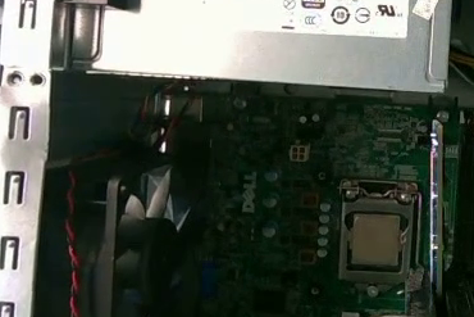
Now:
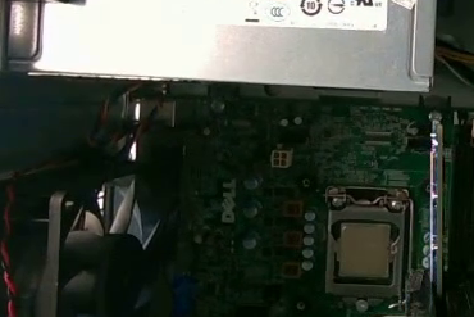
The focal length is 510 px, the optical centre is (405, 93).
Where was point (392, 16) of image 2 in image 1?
[412, 25]
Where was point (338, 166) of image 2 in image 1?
[352, 161]
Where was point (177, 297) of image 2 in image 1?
[200, 281]
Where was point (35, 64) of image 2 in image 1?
[94, 64]
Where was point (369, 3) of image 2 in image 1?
[392, 13]
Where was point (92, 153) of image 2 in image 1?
[133, 144]
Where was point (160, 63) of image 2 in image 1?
[206, 64]
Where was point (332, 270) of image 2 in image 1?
[345, 257]
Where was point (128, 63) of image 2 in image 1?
[178, 64]
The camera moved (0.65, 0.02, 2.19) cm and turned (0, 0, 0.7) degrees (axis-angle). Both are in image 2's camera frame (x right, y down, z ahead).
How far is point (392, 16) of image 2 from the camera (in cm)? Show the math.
In image 1: (412, 25)
Lens distortion: small
With the camera's turn undone = (412, 25) rotated by (0, 0, -0.7) degrees = (411, 25)
Disparity in x = 411 − 392 = 19 px
Pixels from centre = 411 − 405 = 6 px
Depth = (focal length × move right − pixels from centre × move ahead) / disparity = (510 × 0.65 − 6 × 2.19) / 19 = (331.5 − 13.14) / 19 = 318.36 / 19 = 16.8 cm
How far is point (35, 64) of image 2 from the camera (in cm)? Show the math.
In image 1: (94, 64)
Lens distortion: too large to triangulate
Depth ≈ 16.3 cm
